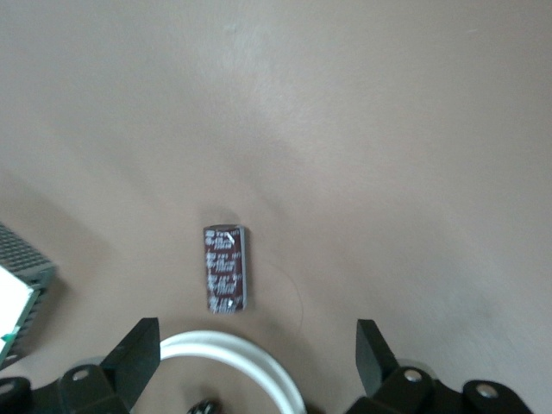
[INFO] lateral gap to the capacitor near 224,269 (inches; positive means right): -1
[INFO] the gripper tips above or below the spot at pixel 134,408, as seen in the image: above
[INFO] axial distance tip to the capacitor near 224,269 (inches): 3
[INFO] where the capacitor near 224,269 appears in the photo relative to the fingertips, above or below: above
